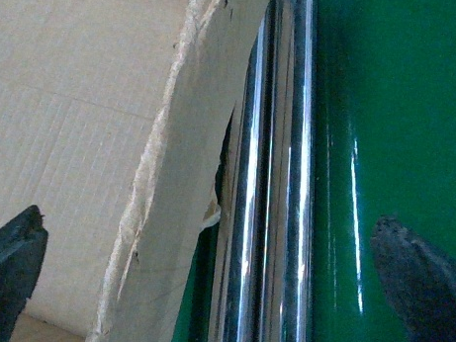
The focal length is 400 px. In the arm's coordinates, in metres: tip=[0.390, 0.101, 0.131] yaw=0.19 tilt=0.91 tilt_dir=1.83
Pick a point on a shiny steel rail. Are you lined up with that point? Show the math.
Shiny steel rail: pixel (279, 162)
Where the gripper would land, going straight down: (209, 262)
Error right in the picture ≈ 0.052 m
Error up in the picture ≈ 0.070 m
Picture right, in the arm's axes = (cos(yaw), sin(yaw)) = (cos(0.19), sin(0.19)) = (0.982, 0.189)
Picture up, in the arm's axes = (-sin(yaw), cos(yaw)) = (-0.189, 0.982)
Move = error right × picture right + error up × picture up = 0.052 × (0.982, 0.189) + 0.070 × (-0.189, 0.982) = (0.038, 0.079) m
New position = tip + move = (0.390, 0.101) + (0.038, 0.079) = (0.428, 0.180) m
Length of the move = √(0.038² + 0.079²) = 0.088 m
Lined up (within 0.02 m)? 0.088 ≥ 0.02, so no
